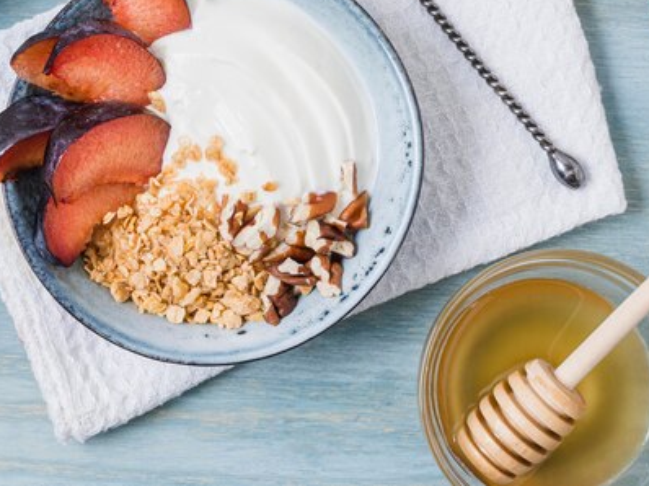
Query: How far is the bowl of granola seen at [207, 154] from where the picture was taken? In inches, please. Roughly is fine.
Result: 26 in
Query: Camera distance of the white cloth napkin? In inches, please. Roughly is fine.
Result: 28 in
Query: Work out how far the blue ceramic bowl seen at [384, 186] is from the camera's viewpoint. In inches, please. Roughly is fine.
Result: 27 in
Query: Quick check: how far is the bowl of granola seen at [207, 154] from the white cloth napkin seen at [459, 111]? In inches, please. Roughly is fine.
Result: 4 in
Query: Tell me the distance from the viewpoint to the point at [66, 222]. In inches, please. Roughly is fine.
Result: 26 in
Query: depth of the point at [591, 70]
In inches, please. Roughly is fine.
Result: 28 in
